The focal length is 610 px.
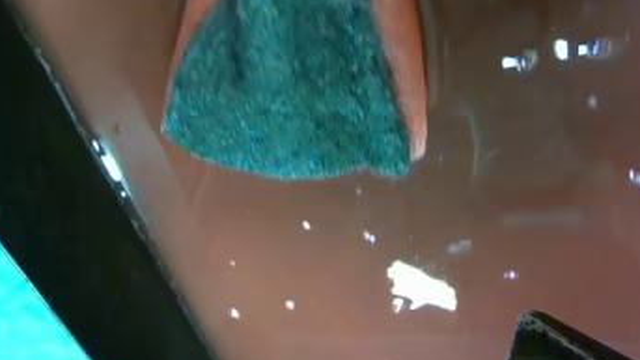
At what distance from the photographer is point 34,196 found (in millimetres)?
139

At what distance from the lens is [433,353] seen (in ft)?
0.669

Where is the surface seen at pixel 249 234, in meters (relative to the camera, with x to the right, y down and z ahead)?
(-0.021, 0.015, 0.176)

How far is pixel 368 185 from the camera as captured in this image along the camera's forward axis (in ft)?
0.518

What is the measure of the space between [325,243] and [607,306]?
0.246 feet

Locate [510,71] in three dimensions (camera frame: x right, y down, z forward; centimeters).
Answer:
(3.8, -2.3, 13.1)

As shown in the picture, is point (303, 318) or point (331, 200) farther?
point (303, 318)

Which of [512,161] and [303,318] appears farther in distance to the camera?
[303,318]

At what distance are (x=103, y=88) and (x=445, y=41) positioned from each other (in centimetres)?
8.1

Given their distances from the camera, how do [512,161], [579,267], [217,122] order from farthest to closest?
[579,267]
[512,161]
[217,122]

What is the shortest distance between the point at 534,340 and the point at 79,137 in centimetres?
11.5

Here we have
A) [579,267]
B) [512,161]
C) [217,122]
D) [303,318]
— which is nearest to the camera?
[217,122]

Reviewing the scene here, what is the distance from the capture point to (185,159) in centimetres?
15.8

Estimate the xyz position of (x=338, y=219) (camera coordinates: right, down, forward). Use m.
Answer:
(0.004, 0.010, 0.167)

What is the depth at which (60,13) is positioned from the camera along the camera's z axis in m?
0.130

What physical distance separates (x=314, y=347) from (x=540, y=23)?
13.1cm

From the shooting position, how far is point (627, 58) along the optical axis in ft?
0.416

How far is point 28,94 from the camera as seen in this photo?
0.444 ft

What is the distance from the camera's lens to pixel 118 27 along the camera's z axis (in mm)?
131

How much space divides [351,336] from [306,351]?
0.062 ft

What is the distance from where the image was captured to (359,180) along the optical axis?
0.515ft

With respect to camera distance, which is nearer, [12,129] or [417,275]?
[12,129]
